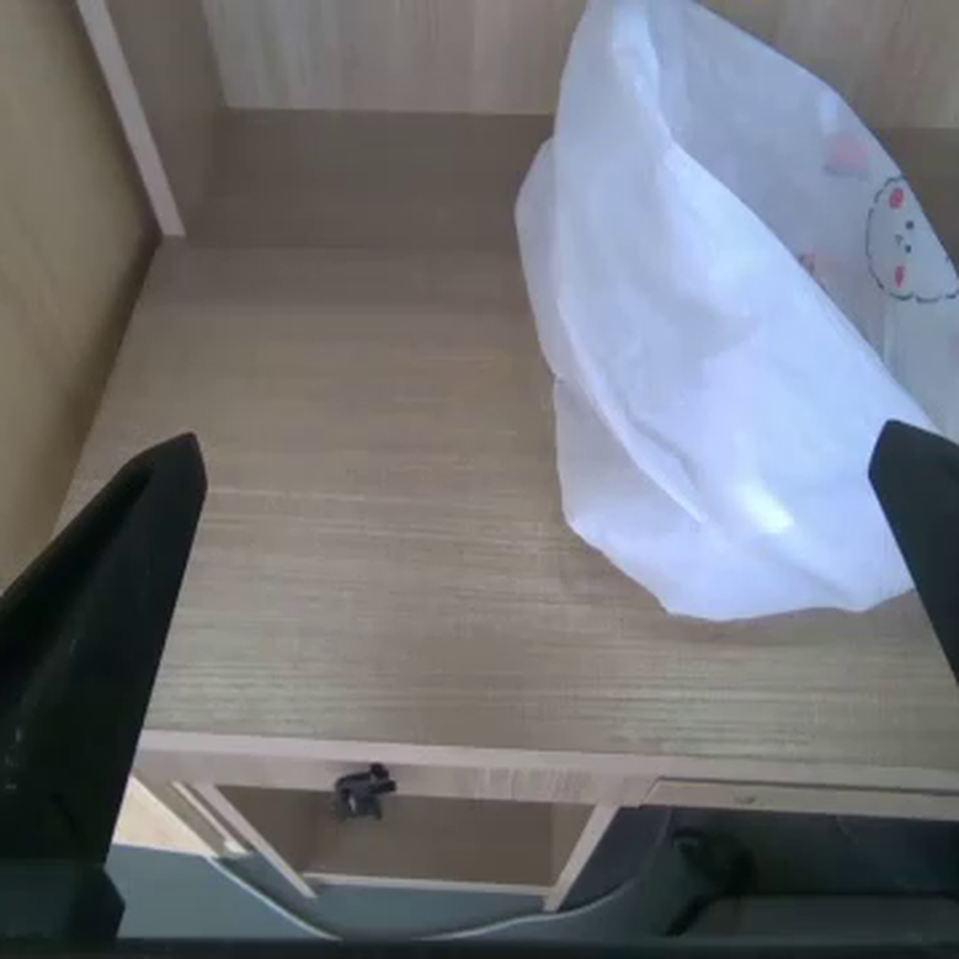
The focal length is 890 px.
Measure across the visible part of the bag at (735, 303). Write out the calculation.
Real size: about 22.0 cm
Opposite edges: (539, 337), (951, 267)
Apparent size = sqrt((951 - 539)^2 + (337 - 267)^2) = 418 px
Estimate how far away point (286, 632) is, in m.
0.41
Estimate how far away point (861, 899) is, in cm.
98.1
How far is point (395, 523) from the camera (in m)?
0.44
